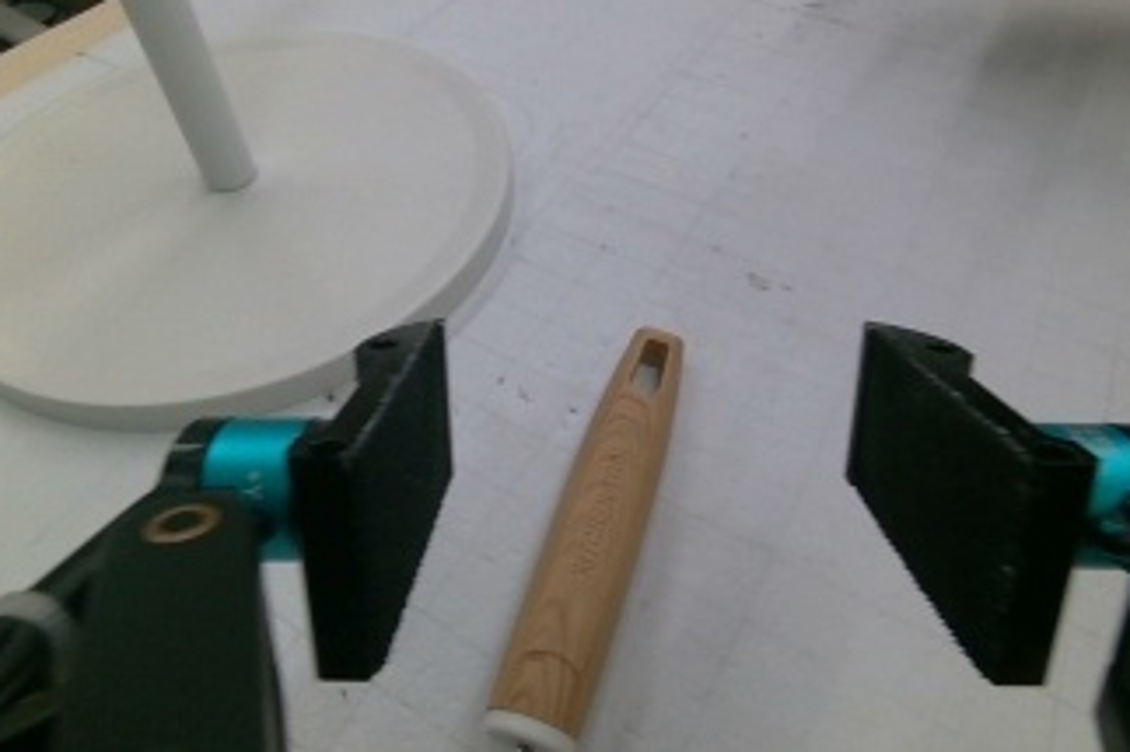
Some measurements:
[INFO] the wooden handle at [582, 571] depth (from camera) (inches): 7.1
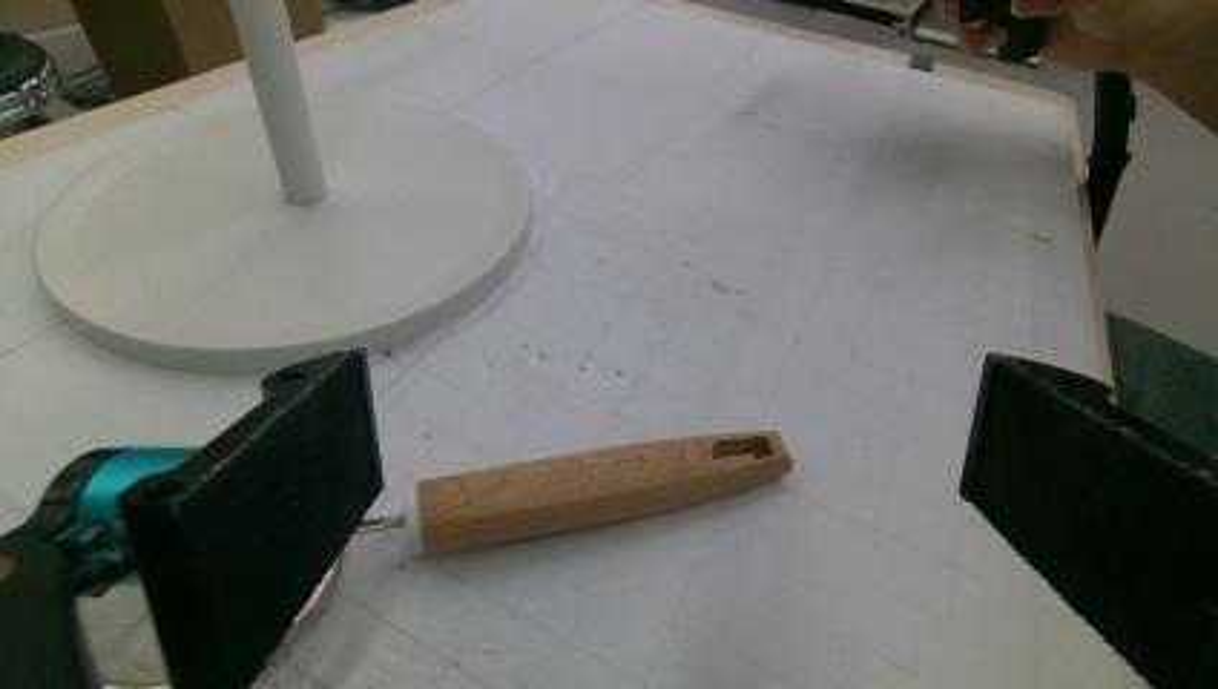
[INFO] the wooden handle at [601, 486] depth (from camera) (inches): 7.3
